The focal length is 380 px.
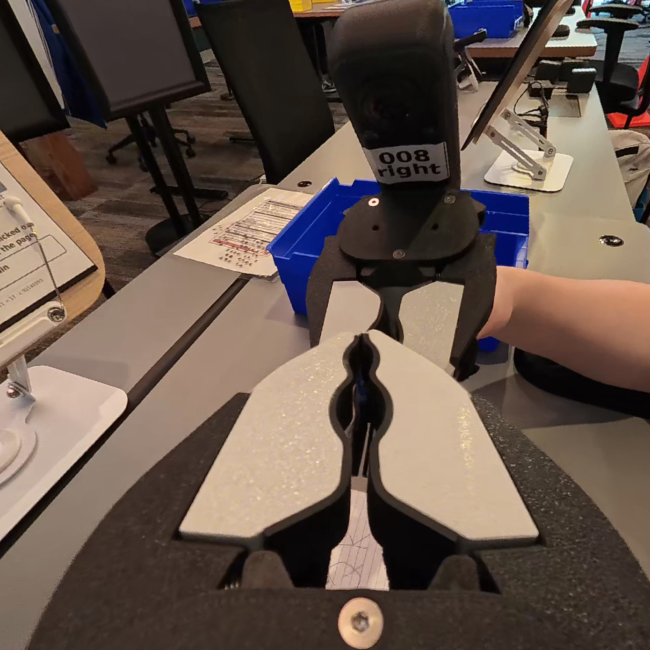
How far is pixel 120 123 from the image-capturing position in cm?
423.5

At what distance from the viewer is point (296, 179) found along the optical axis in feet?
3.167

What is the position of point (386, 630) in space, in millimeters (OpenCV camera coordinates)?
(8, 40, 45)

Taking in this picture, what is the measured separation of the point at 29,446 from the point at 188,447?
42.0 centimetres

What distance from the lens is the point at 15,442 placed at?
0.398 meters

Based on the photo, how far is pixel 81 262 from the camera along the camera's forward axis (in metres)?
0.364

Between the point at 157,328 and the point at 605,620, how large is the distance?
0.551 meters

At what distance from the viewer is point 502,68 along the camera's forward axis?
5.128 feet

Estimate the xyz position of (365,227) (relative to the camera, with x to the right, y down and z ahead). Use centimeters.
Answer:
(2.3, -5.0, 20.1)

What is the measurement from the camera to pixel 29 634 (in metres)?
0.278

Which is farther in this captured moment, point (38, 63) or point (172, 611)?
point (38, 63)

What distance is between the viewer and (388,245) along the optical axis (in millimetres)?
190

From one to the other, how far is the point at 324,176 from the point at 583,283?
76.5 cm

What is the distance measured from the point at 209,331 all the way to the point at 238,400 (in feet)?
1.432

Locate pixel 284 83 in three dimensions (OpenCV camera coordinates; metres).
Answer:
(-0.114, -0.734, 1.258)

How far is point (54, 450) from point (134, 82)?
0.724 meters

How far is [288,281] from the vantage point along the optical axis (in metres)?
0.480

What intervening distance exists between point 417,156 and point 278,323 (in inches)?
13.89

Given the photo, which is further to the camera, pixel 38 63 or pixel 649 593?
pixel 38 63

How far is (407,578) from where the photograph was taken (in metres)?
0.261
